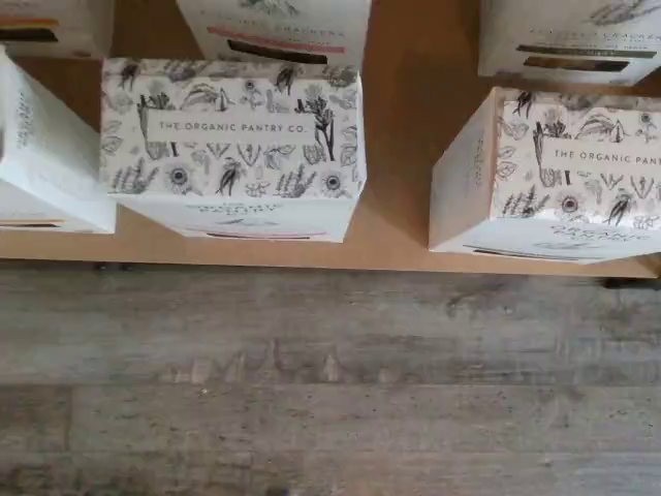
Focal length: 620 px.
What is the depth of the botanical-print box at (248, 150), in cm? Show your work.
Actual size: about 12.1 cm
Opposite edges: (101, 146), (364, 154)
Apparent size = sqrt((364 - 101)^2 + (154 - 146)^2) = 263 px
Distance from the camera = focal length * actual size / apparent size = 620 * 12.1 / 263 = 28.5 cm
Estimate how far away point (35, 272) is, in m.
0.53
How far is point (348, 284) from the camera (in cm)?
53.8
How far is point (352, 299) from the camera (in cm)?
53.7
